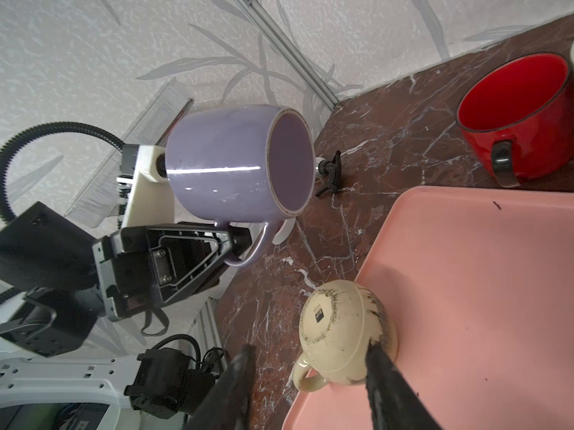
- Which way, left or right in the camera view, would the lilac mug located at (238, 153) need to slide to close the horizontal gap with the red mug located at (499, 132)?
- Right
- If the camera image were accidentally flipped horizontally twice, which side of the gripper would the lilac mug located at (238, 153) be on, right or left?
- Left
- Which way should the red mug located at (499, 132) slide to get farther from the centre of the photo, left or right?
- Right
